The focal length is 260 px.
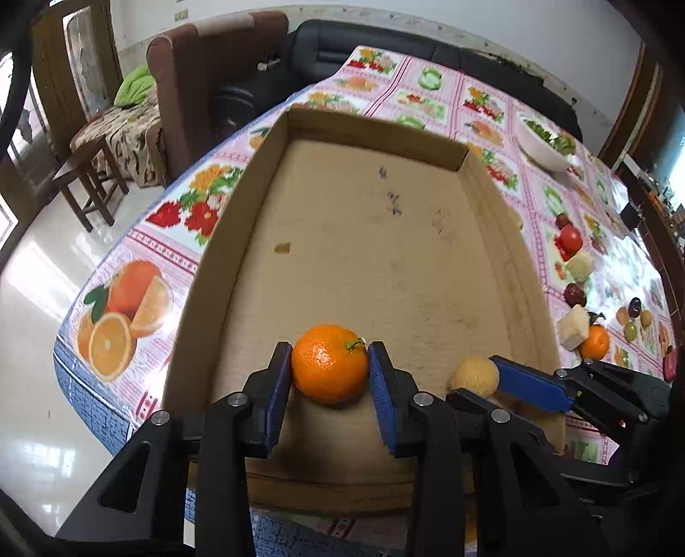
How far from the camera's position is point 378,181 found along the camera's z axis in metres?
0.225

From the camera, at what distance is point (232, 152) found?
0.779 feet

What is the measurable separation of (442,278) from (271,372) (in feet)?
0.442

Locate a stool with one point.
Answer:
[90, 180]

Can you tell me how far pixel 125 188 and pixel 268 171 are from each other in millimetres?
1782

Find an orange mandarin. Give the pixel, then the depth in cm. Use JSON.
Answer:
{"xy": [330, 369], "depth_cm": 10.0}

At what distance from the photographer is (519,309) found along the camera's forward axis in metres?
0.155

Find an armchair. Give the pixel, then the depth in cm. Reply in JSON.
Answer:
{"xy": [206, 86], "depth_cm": 91.6}

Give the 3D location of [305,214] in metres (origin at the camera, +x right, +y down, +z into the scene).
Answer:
(-0.018, -0.050, 0.193)

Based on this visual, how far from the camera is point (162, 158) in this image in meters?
1.138

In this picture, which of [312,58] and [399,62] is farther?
[312,58]

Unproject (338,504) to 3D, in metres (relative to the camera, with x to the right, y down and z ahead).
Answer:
(0.004, 0.109, 0.094)

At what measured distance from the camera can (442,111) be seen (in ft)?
1.186

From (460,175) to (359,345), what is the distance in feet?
0.796

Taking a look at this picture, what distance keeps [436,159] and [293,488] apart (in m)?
0.311

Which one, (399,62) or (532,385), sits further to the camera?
(399,62)

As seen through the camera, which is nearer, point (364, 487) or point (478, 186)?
point (364, 487)

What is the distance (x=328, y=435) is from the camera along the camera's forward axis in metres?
0.116

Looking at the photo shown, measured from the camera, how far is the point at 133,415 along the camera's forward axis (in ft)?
0.351

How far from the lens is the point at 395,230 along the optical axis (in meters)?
0.193

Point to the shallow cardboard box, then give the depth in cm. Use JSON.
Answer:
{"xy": [377, 257], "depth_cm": 17.7}
